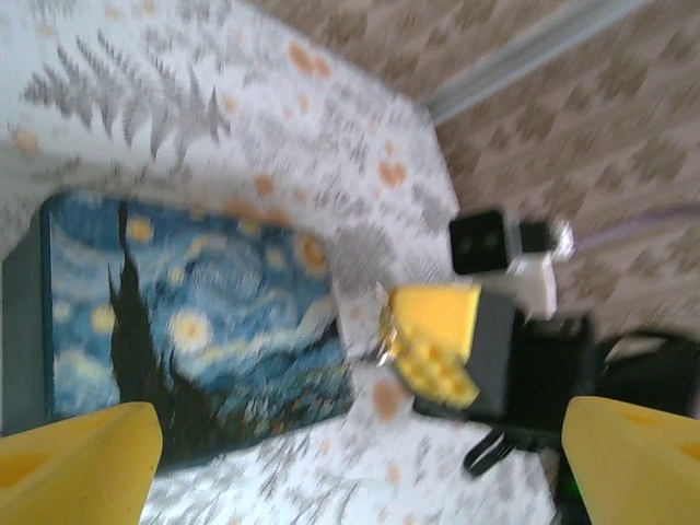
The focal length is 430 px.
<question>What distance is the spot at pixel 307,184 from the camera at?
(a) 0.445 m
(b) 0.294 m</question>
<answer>(a) 0.445 m</answer>
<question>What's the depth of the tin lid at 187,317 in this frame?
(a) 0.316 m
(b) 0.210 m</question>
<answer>(b) 0.210 m</answer>
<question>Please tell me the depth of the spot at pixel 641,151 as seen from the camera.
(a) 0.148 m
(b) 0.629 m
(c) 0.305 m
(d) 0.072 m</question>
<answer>(b) 0.629 m</answer>
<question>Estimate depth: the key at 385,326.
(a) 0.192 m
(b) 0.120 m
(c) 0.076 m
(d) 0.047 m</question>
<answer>(a) 0.192 m</answer>
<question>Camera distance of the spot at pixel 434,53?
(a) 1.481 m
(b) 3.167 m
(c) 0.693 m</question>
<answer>(c) 0.693 m</answer>
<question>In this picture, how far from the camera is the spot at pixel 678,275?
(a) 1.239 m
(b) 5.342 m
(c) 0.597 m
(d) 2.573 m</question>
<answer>(c) 0.597 m</answer>
